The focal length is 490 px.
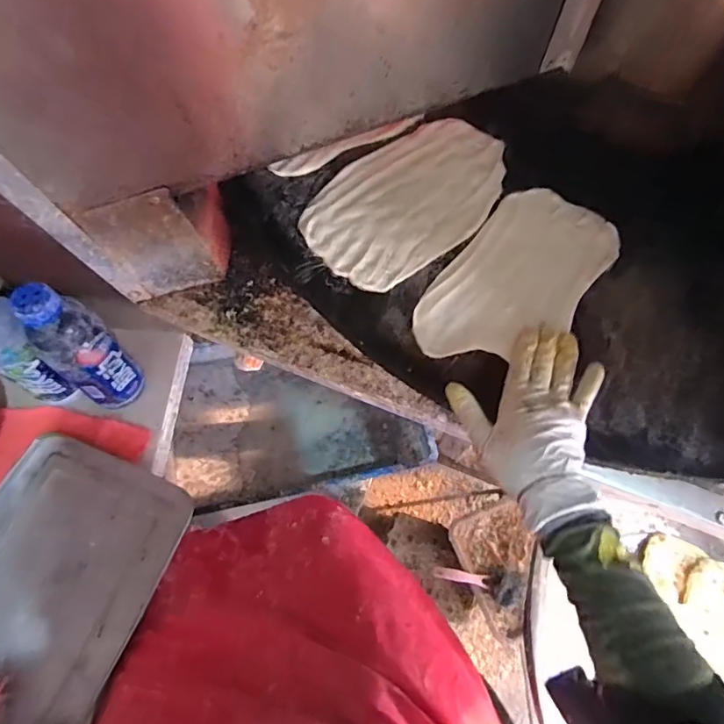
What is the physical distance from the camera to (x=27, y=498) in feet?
1.944

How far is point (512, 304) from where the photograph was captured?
0.518 m

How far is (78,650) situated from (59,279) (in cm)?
131.5

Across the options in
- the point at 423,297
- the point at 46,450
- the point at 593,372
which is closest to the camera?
the point at 593,372

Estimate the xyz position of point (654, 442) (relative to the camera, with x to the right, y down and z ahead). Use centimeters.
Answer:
(28.7, 7.9, 48.4)

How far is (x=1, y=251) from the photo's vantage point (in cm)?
141.0

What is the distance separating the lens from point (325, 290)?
53.8cm

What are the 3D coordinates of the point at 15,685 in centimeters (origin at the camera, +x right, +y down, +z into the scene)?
(-35.2, 32.9, 50.2)

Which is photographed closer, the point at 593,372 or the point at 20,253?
the point at 593,372

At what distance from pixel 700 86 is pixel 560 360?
27.5cm

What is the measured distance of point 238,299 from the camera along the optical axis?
2.010 ft

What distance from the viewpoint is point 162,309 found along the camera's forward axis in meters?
0.621

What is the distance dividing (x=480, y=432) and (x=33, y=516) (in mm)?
526

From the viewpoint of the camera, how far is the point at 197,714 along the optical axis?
479 millimetres

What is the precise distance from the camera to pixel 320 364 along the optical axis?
1.937ft

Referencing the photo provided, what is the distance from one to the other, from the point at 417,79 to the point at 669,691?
1.650ft

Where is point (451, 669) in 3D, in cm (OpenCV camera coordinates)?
(9.3, 31.7, 50.7)

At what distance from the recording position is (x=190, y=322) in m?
0.613

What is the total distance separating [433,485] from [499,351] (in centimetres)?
96.6

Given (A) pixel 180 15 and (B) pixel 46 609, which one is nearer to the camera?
(A) pixel 180 15

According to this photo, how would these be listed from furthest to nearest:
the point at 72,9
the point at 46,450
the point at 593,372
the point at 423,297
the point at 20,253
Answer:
the point at 20,253 → the point at 46,450 → the point at 423,297 → the point at 593,372 → the point at 72,9

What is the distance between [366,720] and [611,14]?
664 mm
